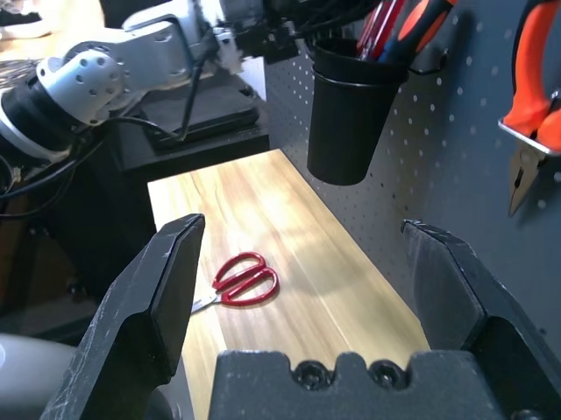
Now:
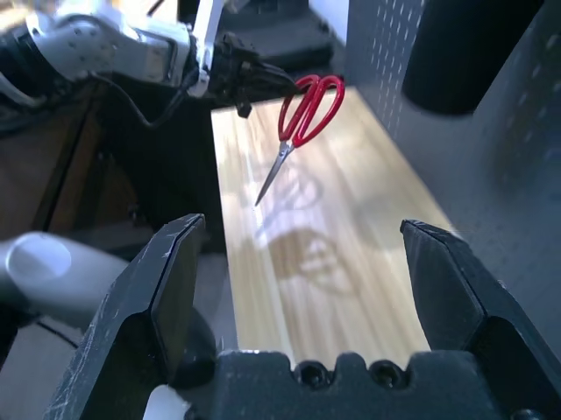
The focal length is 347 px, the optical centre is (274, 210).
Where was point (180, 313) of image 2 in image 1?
on the gripper
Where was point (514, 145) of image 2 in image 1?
[405, 194]
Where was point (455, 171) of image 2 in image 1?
[368, 216]
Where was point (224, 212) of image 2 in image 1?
hidden
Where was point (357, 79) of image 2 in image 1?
[280, 141]
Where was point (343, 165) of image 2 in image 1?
[275, 220]
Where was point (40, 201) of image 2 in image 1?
out of view
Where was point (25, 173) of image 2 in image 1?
out of view
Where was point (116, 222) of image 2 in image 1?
[52, 300]
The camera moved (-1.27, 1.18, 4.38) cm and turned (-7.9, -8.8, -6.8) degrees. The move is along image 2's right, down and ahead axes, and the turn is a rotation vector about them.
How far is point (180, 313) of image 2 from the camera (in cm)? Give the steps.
Match in image 1: it moves with the camera, so can't triangulate
Depth ≈ 9.5 cm
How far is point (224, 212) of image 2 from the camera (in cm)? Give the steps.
Match in image 1: hidden, so can't triangulate
Depth ≈ 49.3 cm
